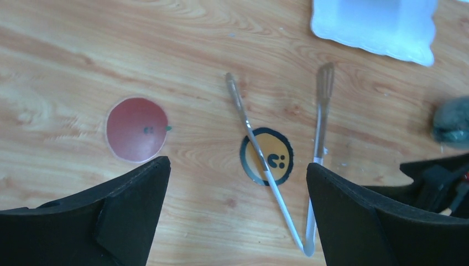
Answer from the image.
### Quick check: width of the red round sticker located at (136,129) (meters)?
0.078 m

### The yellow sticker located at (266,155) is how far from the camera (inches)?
Its depth is about 14.3 in.

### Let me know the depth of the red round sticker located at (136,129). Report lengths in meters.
Roughly 0.320 m from the viewpoint.

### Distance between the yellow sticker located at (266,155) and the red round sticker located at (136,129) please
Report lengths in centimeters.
Best guess: 18.9 cm.

